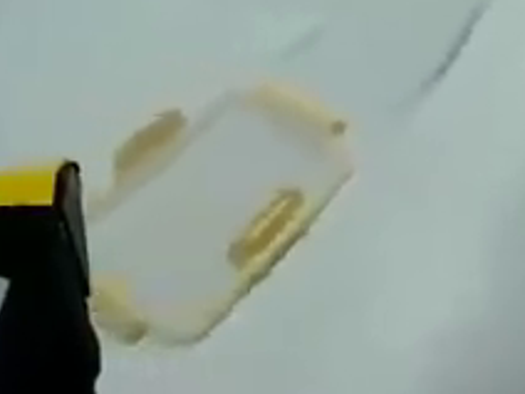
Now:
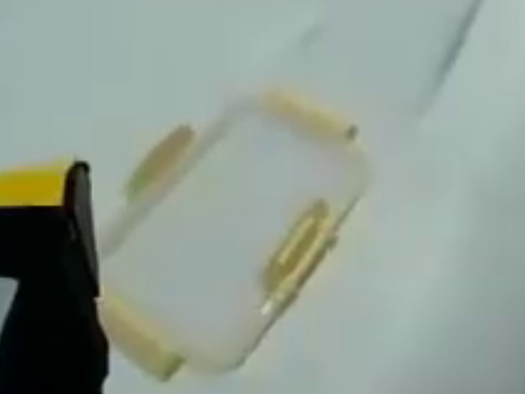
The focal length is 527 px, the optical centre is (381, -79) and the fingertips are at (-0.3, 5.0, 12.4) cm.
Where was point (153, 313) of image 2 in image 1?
[123, 282]
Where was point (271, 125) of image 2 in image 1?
[259, 116]
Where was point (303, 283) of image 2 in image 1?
[274, 264]
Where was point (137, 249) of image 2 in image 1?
[116, 225]
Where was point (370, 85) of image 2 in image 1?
[364, 84]
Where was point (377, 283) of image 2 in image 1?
[346, 271]
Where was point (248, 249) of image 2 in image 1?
[224, 229]
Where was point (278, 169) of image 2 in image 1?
[260, 158]
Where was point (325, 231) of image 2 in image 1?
[300, 218]
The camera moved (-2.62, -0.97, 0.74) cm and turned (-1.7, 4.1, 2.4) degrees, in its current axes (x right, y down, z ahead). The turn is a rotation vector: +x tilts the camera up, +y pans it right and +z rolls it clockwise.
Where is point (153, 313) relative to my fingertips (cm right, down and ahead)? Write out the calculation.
Match in image 1: (123, 282)
Lens distortion: large, but it has little effect on this depth
Without the rotation = (123, 282) rotated by (1.7, -4.1, -2.4) degrees = (96, 284)
Parallax in x = 96 - 153 = -57 px
Pixels from centre = 96 - 381 = -285 px
Depth = (focal length * move right - pixels from centre * move ahead) / parallax = (527 * (-2.62) - (-285) * 0.74) / (-57) = (-1380.74 - (-210.9)) / (-57) = -1169.84 / (-57) = 20.5 cm
Right of the camera ≈ -12.3 cm
Down from the camera ≈ 21.1 cm
Offset = (right, down, depth) - fingertips = (-12.3, 21.1, 20.5) - (-0.3, 5.0, 12.4) = (-12.0, 16.1, 8.1) cm
Would closing now pinch that exact spot? no
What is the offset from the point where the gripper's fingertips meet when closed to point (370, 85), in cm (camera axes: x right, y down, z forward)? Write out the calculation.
Match in image 1: (364, 84)
Lens distortion: small
Without the rotation = (364, 84) rotated by (1.7, -4.1, -2.4) degrees = (333, 69)
Parallax in x = 333 - 370 = -37 px
Pixels from centre = 333 - 381 = -48 px
Depth = (focal length * move right - pixels from centre * move ahead) / parallax = (527 * (-2.62) - (-48) * 0.74) / (-37) = (-1380.74 - (-35.52)) / (-37) = -1345.22 / (-37) = 36.4 cm
Right of the camera ≈ -0.8 cm
Down from the camera ≈ 11.7 cm
Offset = (right, down, depth) - fingertips = (-0.8, 11.7, 36.4) - (-0.3, 5.0, 12.4) = (-0.5, 6.7, 24.0) cm
Would closing now pinch that exact spot? no
